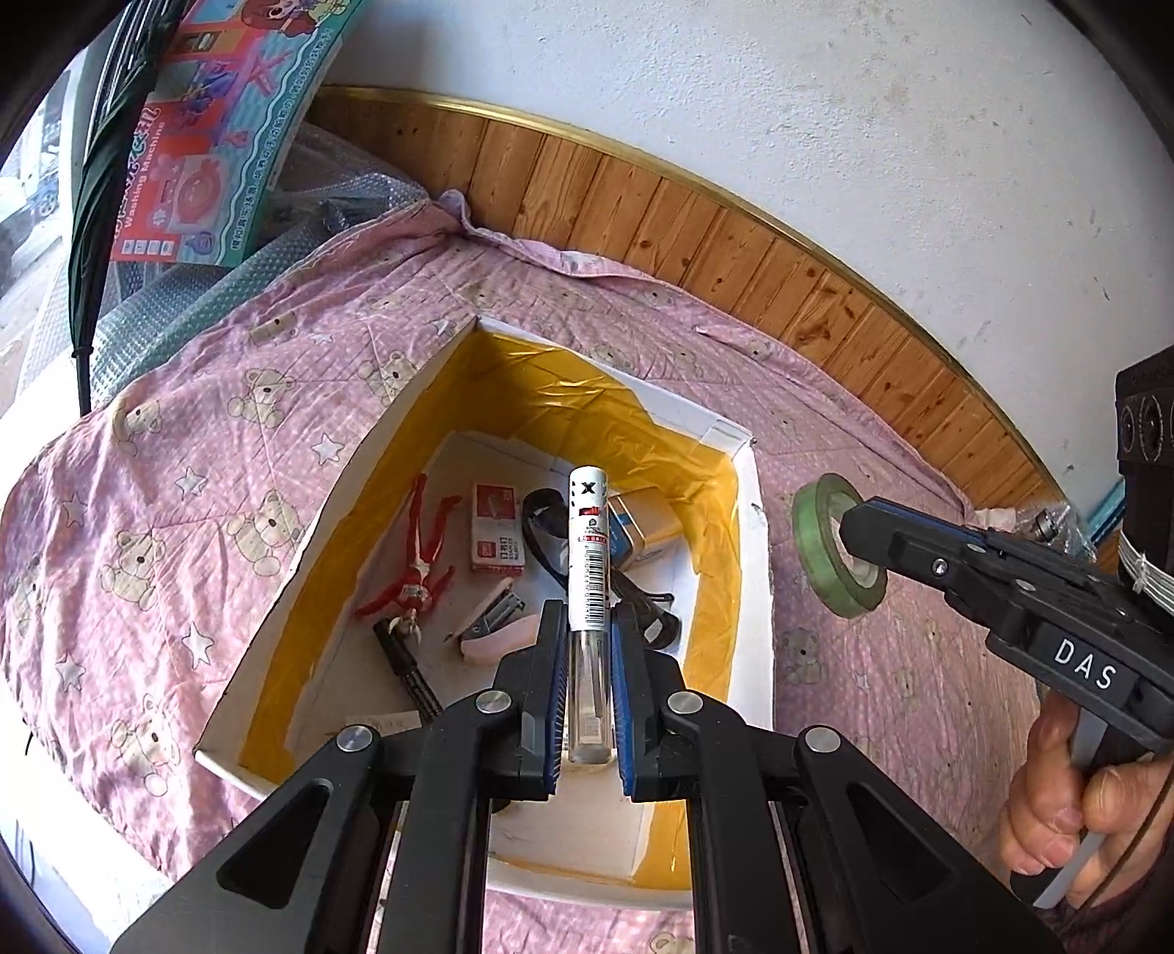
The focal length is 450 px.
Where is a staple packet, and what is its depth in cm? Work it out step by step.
Location: (500, 536)
Edges: (471, 529), (516, 529)
Apparent size = 516 − 471 = 45 px
Actual size ≈ 3.3 cm
Depth = focal length × actual size / apparent size = 450 × 3.3 / 45 = 33.0 cm
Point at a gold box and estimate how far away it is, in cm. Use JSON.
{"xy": [646, 522], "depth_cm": 33.5}
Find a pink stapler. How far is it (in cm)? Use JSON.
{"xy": [500, 624], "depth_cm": 27.7}
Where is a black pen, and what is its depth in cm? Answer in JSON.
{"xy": [412, 668], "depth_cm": 24.4}
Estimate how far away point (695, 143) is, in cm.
47.6
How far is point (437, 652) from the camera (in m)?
0.265
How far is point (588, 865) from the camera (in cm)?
21.0
